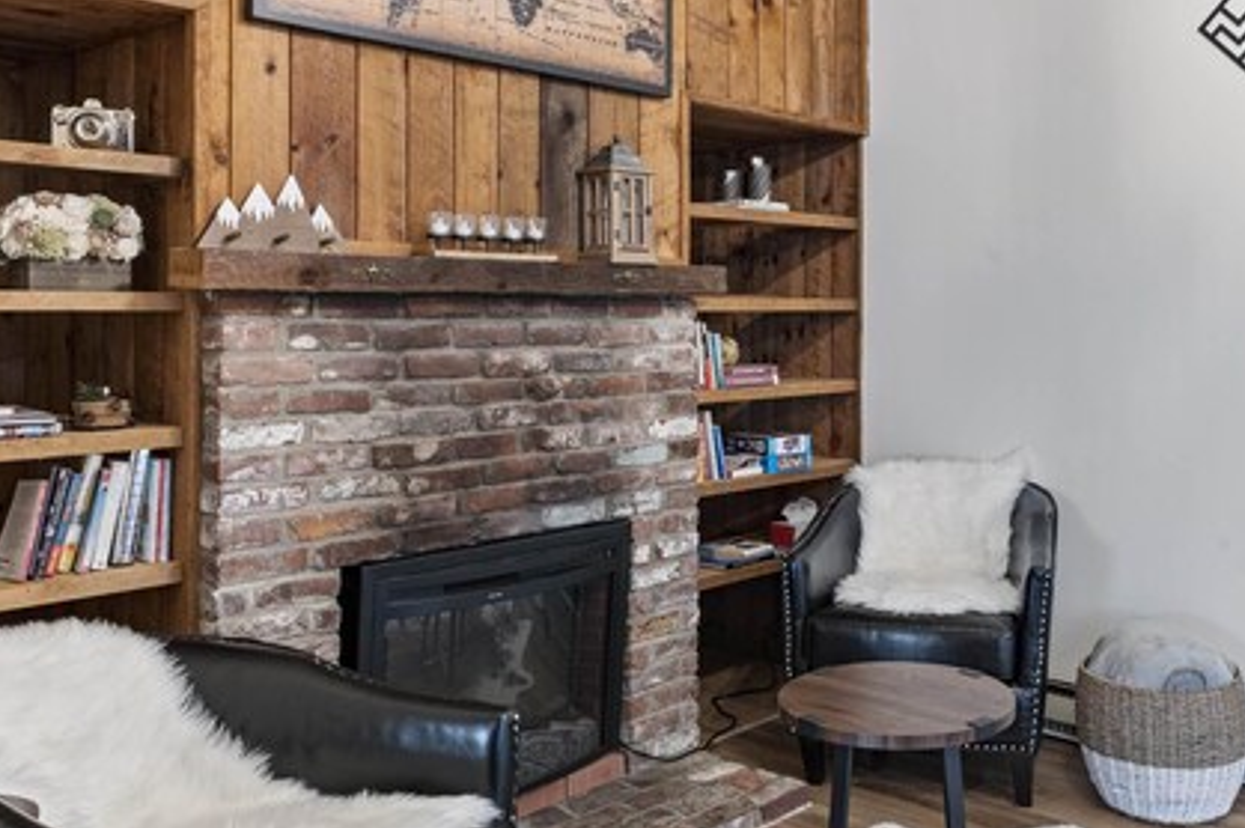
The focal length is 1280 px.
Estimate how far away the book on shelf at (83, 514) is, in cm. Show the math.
Edge pixels: (95, 455), (64, 573)
Actual size ≈ 23.7 cm
Apparent size = √((95 - 64)² + (573 - 455)²) = 122 px
Depth = focal length × actual size / apparent size = 1280 × 23.7 / 122 = 248.7 cm
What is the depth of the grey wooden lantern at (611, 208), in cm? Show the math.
Edge pixels: (614, 139), (618, 261)
Actual size ≈ 31.6 cm
Apparent size = √((618 - 614)² + (261 - 139)²) = 122 px
Depth = focal length × actual size / apparent size = 1280 × 31.6 / 122 = 331.5 cm
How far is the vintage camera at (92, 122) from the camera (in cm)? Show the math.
Edge pixels: (48, 120), (135, 127)
Actual size ≈ 17.3 cm
Apparent size = √((135 - 48)² + (127 - 120)²) = 87 px
Depth = focal length × actual size / apparent size = 1280 × 17.3 / 87 = 254.5 cm
